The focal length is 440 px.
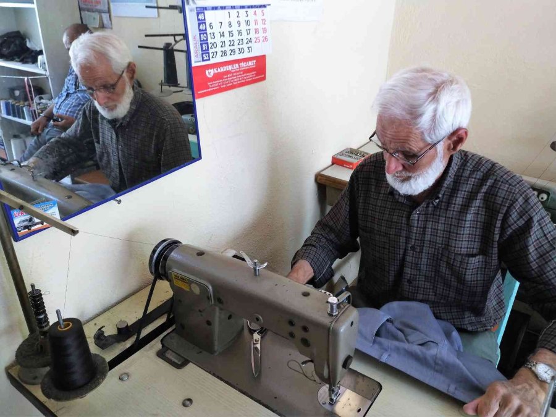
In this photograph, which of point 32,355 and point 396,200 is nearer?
point 32,355

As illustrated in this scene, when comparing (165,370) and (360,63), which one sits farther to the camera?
(360,63)

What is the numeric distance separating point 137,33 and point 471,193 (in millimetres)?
994

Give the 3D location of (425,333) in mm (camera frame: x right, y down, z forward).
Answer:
(375, 316, 1119)

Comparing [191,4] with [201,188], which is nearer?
[191,4]

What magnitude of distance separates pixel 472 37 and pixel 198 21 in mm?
1480

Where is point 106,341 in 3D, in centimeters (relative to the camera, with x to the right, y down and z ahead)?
(-42, 33, 109)

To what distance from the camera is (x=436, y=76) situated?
1201mm

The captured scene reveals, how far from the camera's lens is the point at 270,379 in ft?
3.35

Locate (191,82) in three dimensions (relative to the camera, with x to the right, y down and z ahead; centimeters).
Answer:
(-23, -34, 119)

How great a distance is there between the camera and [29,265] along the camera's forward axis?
3.29ft

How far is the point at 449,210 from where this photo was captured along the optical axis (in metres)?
1.31

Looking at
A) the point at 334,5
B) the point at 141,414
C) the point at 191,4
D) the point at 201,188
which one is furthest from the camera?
the point at 334,5

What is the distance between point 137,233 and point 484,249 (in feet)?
3.30

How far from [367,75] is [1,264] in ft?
5.76

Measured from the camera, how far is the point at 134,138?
1.11 m

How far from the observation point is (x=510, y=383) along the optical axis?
38.4 inches

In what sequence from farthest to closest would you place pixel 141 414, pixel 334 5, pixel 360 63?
pixel 360 63
pixel 334 5
pixel 141 414

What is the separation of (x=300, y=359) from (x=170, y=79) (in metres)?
0.78

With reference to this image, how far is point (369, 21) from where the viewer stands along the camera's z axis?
203 centimetres

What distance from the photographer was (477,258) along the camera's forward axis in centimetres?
132

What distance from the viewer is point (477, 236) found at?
131 cm

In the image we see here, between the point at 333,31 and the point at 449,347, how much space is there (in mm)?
1248
